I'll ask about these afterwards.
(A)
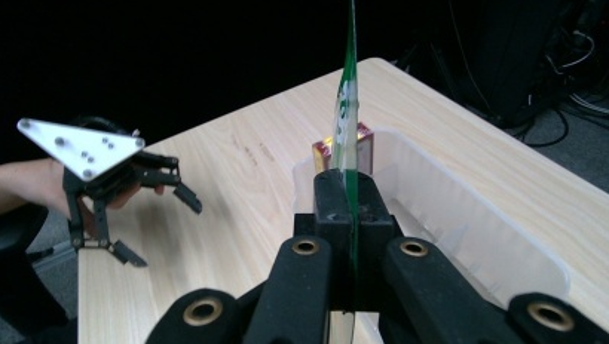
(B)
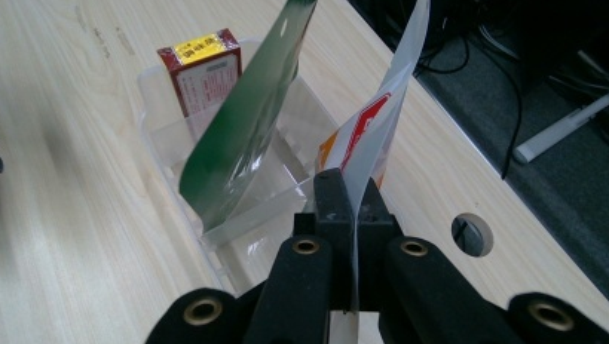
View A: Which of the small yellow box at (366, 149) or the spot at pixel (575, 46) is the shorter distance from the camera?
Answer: the small yellow box at (366, 149)
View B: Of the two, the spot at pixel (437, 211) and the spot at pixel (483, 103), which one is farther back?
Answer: the spot at pixel (483, 103)
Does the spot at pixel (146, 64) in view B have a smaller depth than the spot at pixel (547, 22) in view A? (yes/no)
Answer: yes
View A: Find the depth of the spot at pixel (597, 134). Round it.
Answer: 1.3 metres
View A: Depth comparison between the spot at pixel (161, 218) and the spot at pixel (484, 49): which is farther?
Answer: the spot at pixel (484, 49)
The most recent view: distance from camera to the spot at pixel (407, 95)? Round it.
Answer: 0.4 metres
